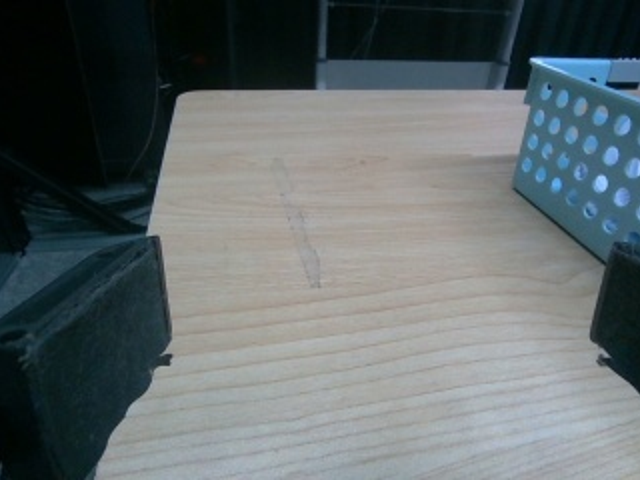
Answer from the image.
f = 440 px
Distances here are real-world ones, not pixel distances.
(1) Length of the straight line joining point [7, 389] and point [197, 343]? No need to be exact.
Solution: 124 mm
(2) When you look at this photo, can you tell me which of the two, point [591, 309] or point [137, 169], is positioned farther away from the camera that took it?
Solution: point [137, 169]
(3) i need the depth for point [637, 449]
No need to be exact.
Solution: 139 mm
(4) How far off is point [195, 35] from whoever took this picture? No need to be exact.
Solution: 1297 mm
